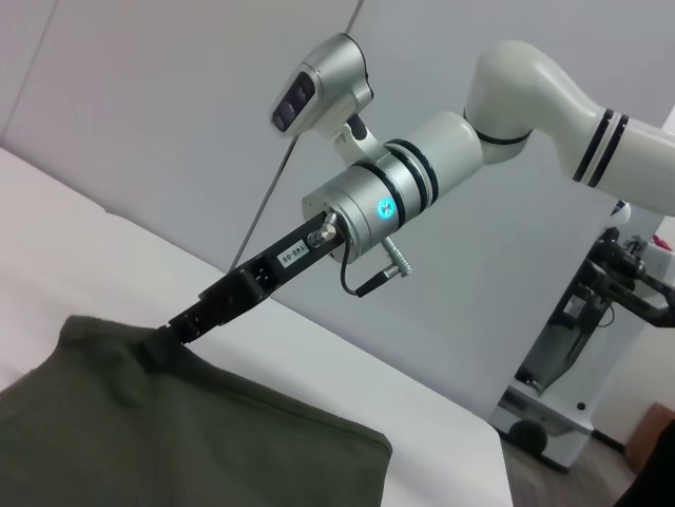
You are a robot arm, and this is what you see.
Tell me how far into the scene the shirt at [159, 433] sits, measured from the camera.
Estimated at 16.4 in.
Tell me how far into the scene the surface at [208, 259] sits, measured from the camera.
Estimated at 33.4 in.
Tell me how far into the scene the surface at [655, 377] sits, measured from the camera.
Estimated at 144.3 in.
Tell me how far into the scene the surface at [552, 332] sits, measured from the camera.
Estimated at 118.6 in.
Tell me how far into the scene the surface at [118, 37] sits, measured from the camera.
Estimated at 32.7 in.
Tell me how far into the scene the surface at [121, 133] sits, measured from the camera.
Estimated at 33.4 in.
